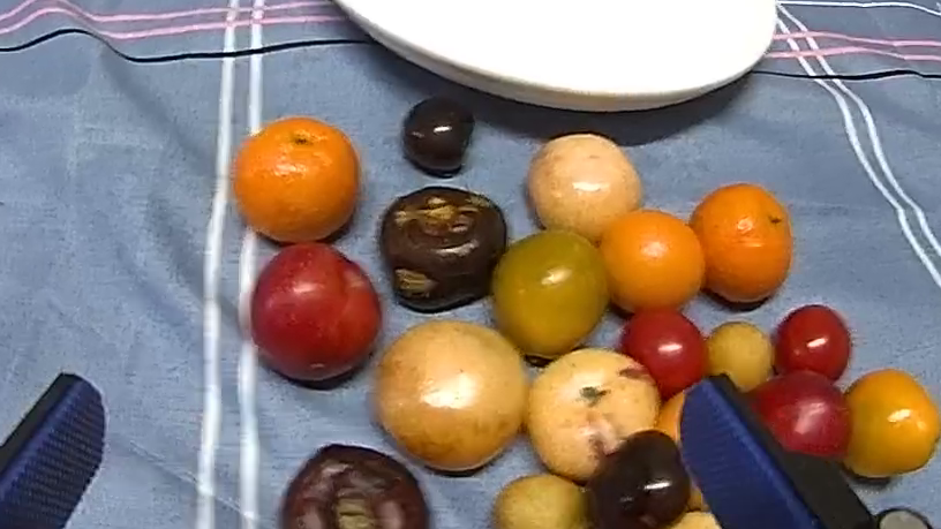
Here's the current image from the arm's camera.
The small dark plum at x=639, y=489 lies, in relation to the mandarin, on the right side of it in the image.
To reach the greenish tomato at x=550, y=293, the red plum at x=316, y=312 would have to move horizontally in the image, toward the right.
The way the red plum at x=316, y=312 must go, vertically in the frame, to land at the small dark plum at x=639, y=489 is down.
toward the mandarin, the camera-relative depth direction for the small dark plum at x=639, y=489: farther
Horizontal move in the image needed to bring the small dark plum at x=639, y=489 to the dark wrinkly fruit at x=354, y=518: left.
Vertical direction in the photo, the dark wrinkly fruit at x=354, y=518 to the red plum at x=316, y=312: up.
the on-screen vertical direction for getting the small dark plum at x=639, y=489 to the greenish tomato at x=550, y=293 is up
